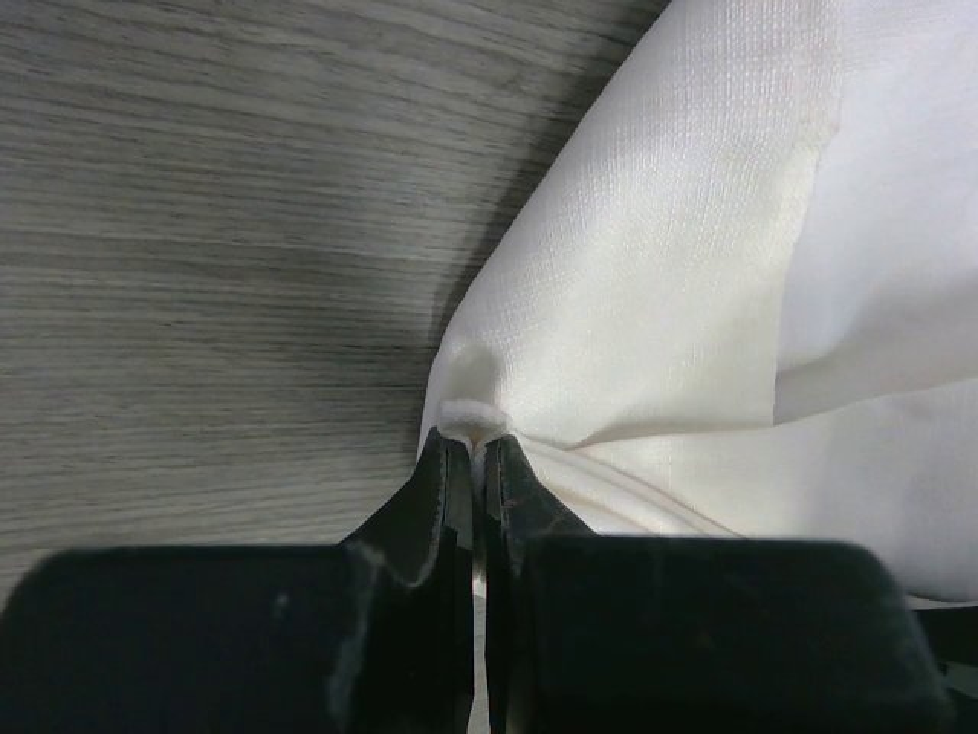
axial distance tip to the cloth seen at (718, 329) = 1.2 inches
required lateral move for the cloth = right
